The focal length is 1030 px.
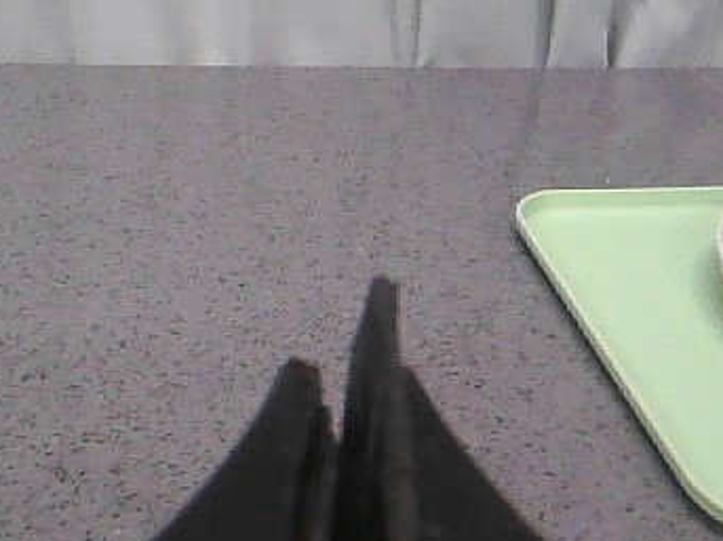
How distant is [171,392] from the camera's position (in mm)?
439

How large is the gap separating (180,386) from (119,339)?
0.045m

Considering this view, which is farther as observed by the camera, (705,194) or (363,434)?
(705,194)

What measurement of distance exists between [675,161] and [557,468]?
332mm

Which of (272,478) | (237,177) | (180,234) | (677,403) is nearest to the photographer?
(272,478)

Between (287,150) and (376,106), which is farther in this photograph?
(376,106)

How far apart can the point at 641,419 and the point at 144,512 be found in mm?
203

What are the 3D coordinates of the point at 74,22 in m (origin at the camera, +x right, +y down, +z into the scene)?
(-0.207, -0.180, 0.739)

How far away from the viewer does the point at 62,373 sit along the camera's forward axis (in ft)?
1.462

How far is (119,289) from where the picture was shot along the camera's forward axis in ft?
1.654

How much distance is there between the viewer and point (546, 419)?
1.448 feet

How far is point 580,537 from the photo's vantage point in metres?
0.386

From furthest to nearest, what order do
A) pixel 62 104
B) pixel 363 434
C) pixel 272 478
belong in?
pixel 62 104, pixel 363 434, pixel 272 478

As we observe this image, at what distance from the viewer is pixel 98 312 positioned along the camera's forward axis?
485 millimetres

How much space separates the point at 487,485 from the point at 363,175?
541mm

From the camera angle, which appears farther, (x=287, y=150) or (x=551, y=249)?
(x=287, y=150)

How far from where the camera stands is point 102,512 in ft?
1.246

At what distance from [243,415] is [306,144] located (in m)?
0.271

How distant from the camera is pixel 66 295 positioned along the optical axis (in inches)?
19.50

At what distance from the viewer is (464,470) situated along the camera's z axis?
0.096 m

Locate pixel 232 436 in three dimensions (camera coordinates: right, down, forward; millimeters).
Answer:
(-51, 66, 418)

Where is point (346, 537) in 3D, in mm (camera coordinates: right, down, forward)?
(-2, 27, 108)

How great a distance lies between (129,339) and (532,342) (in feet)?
0.611
